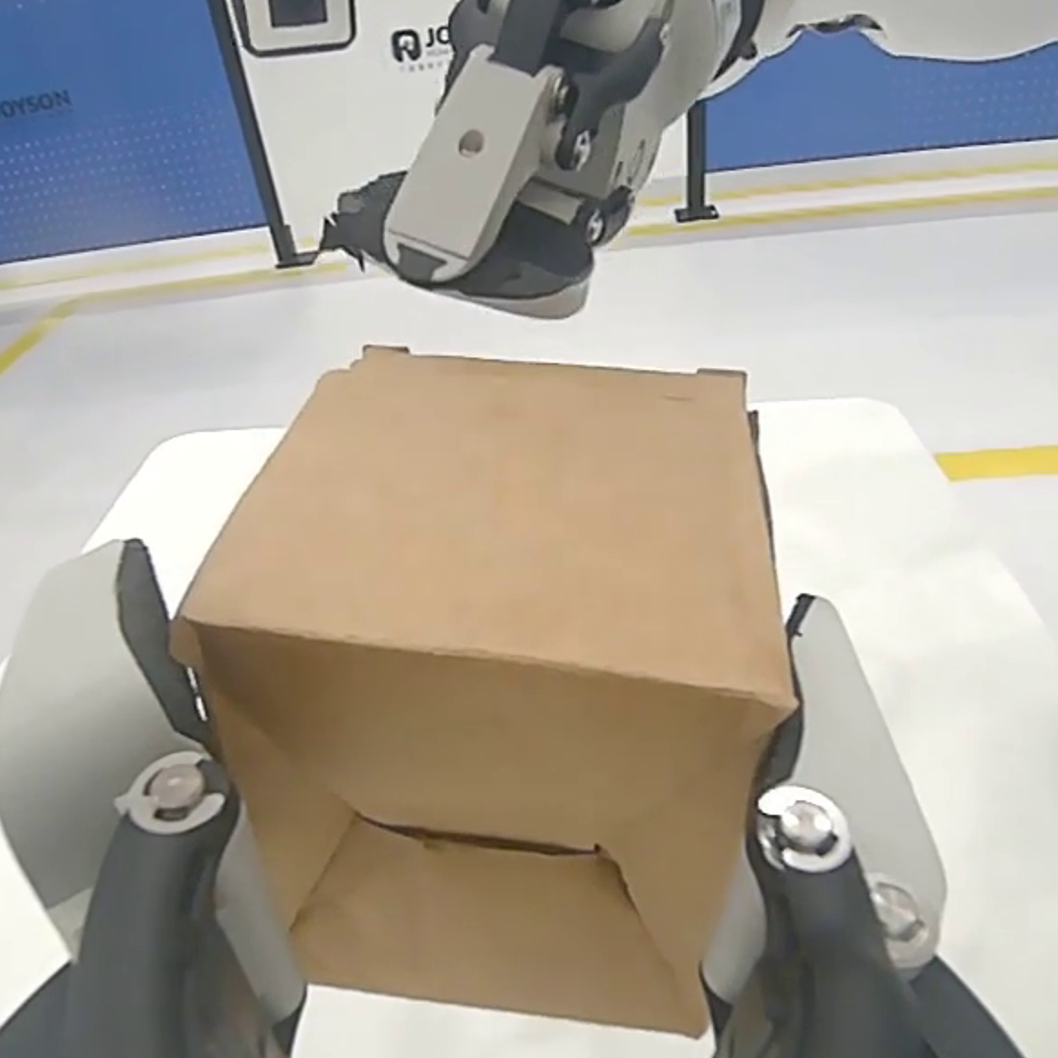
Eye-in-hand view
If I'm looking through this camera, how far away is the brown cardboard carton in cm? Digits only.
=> 12.6
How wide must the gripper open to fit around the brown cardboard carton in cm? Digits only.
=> 7.5
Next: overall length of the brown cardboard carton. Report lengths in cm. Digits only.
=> 10.8
